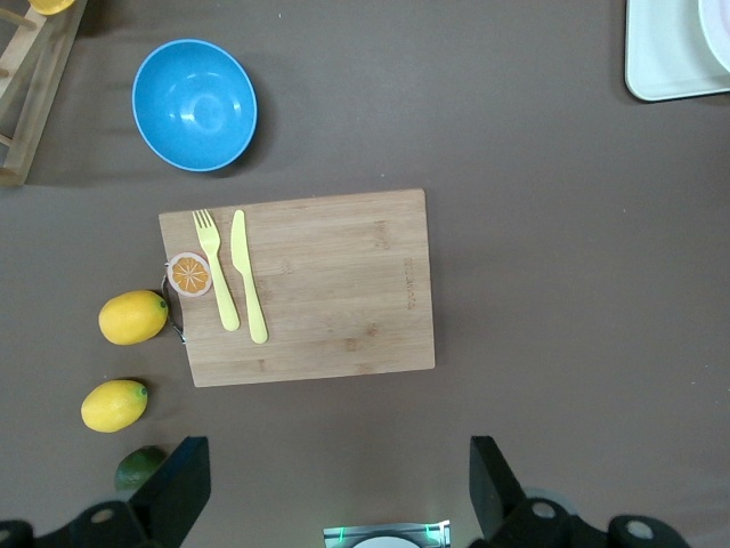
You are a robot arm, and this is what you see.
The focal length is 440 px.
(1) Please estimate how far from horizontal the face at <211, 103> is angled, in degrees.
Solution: around 5°
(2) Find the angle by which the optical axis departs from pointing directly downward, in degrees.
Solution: around 14°
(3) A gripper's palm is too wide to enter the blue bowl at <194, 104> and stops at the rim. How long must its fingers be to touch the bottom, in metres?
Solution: around 0.041 meters
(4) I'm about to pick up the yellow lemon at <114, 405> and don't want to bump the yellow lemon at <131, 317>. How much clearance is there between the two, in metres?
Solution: around 0.067 meters
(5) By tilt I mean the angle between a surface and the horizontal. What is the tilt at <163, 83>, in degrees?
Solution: around 48°
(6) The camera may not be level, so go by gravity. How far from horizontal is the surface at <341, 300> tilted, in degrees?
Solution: around 0°
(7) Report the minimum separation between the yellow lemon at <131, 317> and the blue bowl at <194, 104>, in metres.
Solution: around 0.161 meters
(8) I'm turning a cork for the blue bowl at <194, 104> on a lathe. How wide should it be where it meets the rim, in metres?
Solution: around 0.124 meters
